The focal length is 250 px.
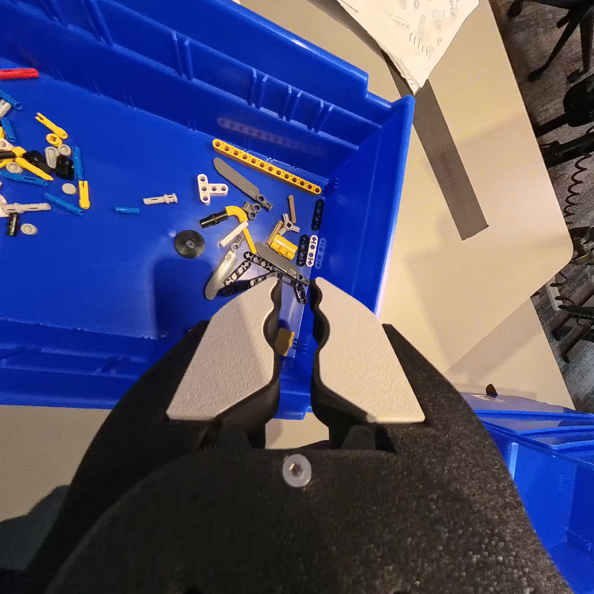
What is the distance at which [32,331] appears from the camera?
170 millimetres

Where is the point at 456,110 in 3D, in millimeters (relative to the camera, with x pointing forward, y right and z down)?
(304, 194, -227)

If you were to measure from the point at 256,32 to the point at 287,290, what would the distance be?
175 millimetres

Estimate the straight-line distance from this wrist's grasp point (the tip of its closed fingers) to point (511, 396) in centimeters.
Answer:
50.9

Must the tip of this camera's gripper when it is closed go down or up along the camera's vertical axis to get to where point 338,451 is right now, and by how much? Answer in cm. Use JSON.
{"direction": "down", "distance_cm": 4.2}

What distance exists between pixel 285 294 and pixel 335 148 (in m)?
0.13

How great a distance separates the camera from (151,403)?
0.07m

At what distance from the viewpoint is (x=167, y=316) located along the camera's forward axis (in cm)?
21.1

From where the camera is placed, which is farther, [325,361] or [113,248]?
[113,248]

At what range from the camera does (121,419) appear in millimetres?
62

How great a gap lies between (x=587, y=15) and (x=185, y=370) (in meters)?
2.67

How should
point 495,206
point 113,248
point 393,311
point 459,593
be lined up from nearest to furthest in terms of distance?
point 459,593
point 113,248
point 393,311
point 495,206

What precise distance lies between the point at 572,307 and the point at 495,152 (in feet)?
5.74

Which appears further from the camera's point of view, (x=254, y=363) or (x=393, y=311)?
(x=393, y=311)

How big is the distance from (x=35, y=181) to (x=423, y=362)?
27.2cm

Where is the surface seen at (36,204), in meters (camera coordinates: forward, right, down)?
(0.180, -0.188, -0.067)

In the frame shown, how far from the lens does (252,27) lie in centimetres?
13.3

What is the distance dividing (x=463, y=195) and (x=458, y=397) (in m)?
0.33

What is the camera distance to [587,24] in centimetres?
142.5

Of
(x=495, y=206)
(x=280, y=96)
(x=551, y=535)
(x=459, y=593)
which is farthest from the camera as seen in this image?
(x=551, y=535)

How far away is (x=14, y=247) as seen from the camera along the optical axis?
0.593 ft

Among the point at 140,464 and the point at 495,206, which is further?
the point at 495,206

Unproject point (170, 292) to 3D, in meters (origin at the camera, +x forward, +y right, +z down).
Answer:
(0.212, -0.108, -0.004)

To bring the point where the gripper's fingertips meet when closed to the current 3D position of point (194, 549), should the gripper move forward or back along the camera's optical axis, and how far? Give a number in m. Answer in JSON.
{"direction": "back", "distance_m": 0.104}

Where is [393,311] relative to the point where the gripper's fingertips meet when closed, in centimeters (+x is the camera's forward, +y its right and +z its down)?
(13.8, 10.9, 2.5)

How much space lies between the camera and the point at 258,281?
229mm

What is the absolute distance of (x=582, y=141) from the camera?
3.377ft
